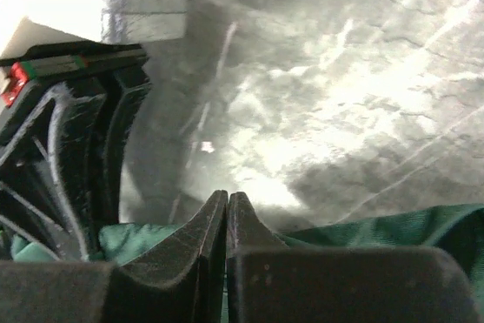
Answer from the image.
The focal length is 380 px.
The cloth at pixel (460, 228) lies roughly 80 mm from the fingertips.
